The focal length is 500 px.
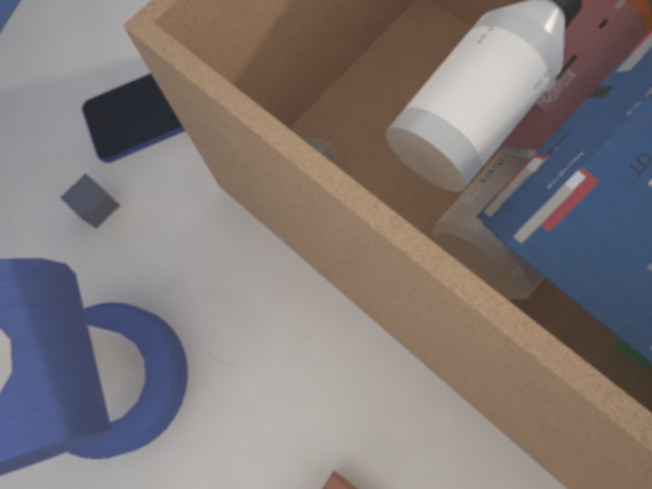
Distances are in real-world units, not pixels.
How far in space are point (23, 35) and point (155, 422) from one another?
44.6 centimetres

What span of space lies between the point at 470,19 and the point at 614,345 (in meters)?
0.33

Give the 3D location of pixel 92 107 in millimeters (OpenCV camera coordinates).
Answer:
(-237, -140, 488)

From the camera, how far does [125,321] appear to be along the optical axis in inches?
15.73

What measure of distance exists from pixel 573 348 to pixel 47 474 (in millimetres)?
443

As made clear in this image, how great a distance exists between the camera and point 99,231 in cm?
45.9

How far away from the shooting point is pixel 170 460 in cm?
40.2

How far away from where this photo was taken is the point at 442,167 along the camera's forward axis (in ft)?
0.94

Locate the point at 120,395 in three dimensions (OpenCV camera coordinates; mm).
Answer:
(-147, 108, 349)

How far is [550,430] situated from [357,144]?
0.29 meters

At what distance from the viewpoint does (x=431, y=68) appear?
494 millimetres

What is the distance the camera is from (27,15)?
1.750 ft

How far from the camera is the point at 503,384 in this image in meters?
0.28

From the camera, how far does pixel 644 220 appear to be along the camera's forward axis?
252mm

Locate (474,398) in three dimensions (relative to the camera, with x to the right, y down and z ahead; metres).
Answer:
(0.107, 0.111, 0.371)

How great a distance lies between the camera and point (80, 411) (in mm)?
253
